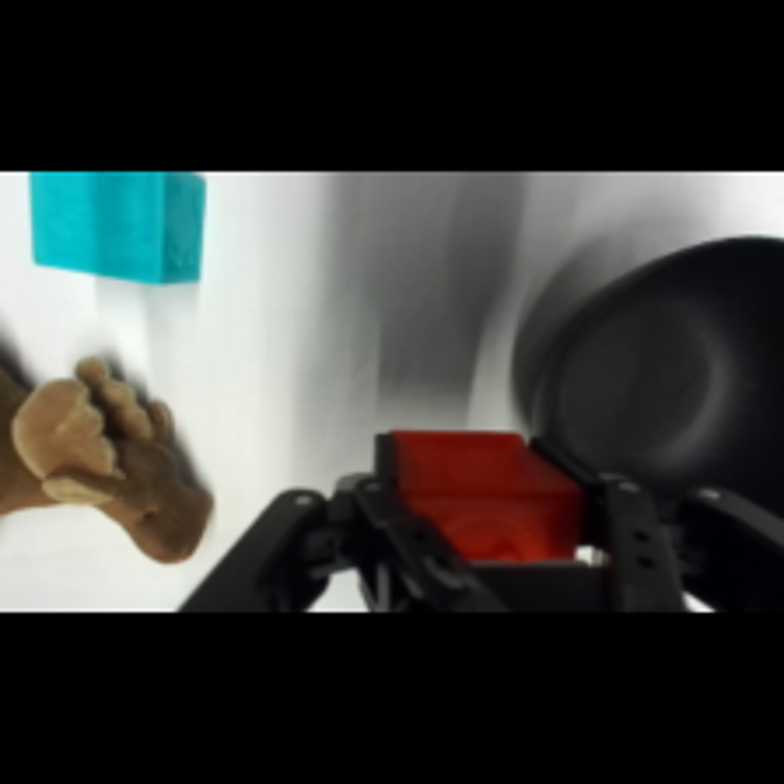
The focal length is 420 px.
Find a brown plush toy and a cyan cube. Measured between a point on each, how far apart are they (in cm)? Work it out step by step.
Brown plush toy: pixel (89, 439), depth ≈ 22.2 cm
Cyan cube: pixel (141, 225), depth ≈ 19.8 cm
Offset across the image ≈ 11.1 cm
Depth offset = 22.2 - 19.8 = 2.4 cm
Total distance = √(offset across the image² + depth offset²) = √(11.1² + 2.4²) = 11.4 cm
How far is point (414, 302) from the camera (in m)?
0.26
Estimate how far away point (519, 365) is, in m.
0.27
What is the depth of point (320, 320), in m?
0.26
